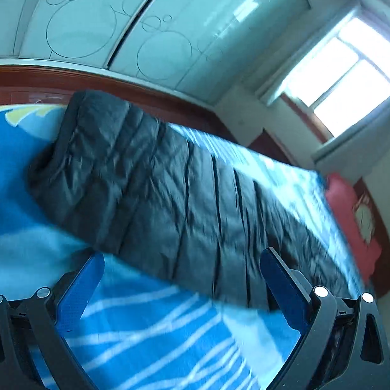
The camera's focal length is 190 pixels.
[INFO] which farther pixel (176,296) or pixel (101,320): Pixel (176,296)
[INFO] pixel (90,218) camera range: 0.110 m
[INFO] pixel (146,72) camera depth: 1.441 m
